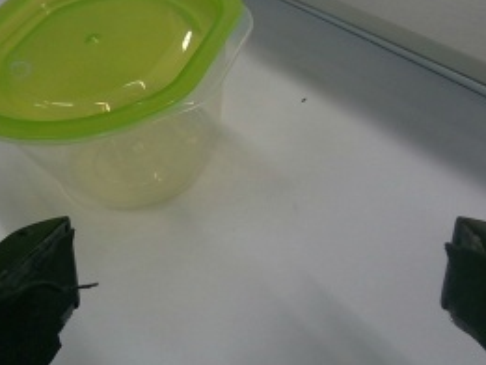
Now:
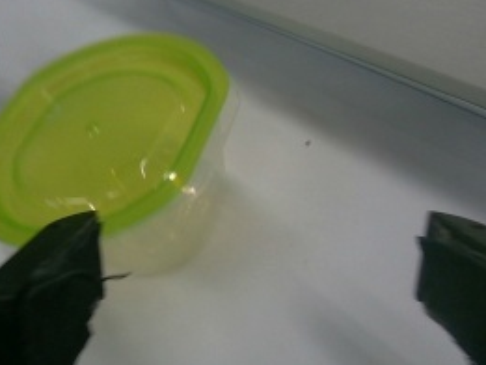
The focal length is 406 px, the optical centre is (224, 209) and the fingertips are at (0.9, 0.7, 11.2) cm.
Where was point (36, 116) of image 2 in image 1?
[30, 24]
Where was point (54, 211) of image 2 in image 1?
[41, 110]
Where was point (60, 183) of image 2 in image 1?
[49, 87]
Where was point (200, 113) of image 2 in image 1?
[207, 36]
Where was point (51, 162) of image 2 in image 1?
[41, 65]
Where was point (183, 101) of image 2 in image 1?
[191, 28]
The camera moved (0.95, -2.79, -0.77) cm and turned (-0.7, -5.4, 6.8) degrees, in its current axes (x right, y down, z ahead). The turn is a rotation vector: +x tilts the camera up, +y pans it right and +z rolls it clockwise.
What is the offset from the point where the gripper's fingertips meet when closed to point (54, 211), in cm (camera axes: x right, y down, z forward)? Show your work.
In image 1: (41, 110)
Lens distortion: small
Corrected for the turn = (41, 110) rotated by (0.7, 5.4, -6.8) degrees = (75, 128)
Parallax in y = 128 - 211 = -83 px
Pixels from centre = 128 - 209 = -81 px
Depth = (focal length × move down - pixels from centre × move ahead) / parallax = (406 × (-2.79) - (-81) × (-0.77)) / (-83) = (-1132.74 - 62.37) / (-83) = -1195.11 / (-83) = 14.4 cm
Right of the camera = (x - centre x) × depth / focal length = (54 - 224) × 14.4 / 406 = -6.0 cm
Down from the camera = (y - centre y) × depth / focal length = (211 - 209) × 14.4 / 406 = 0.1 cm
Offset = (right, down, depth) - fingertips = (-6.0, 0.1, 14.4) - (0.9, 0.7, 11.2) = (-6.9, -0.6, 3.2) cm
Would the fingertips close on that exact spot? no
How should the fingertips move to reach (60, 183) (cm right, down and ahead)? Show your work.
In image 1: (49, 87)
Lens distortion: small
Corrected for the turn = (49, 87) rotated by (0.7, 5.4, -6.8) degrees = (79, 105)
Parallax in y = 105 - 183 = -78 px
Pixels from centre = 105 - 209 = -104 px
Depth = (focal length × move down - pixels from centre × move ahead) / parallax = (406 × (-2.79) - (-104) × (-0.77)) / (-78) = (-1132.74 - 80.08) / (-78) = -1212.82 / (-78) = 15.5 cm
Right of the camera = (x - centre x) × depth / focal length = (60 - 224) × 15.5 / 406 = -6.3 cm
Down from the camera = (y - centre y) × depth / focal length = (183 - 209) × 15.5 / 406 = -1.0 cm
Offset = (right, down, depth) - fingertips = (-6.3, -1.0, 15.5) - (0.9, 0.7, 11.2) = (-7.2, -1.7, 4.3) cm
Would the fingertips close on that exact spot? no
